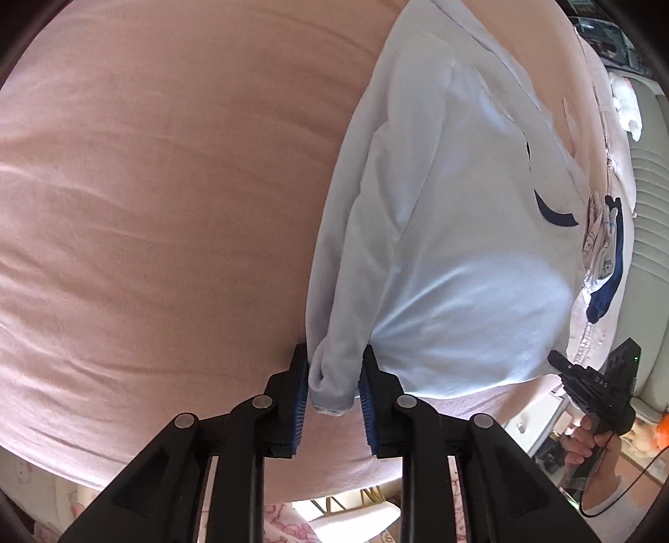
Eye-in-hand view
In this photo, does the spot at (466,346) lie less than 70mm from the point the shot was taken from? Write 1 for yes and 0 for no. 0
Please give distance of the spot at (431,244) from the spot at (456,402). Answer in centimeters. 14.3cm
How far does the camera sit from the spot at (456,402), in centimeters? 18.1cm
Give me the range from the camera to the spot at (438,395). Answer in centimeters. 15.3cm
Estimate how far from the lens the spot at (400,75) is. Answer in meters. 0.088m
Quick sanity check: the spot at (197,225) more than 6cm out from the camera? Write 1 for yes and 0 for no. 1
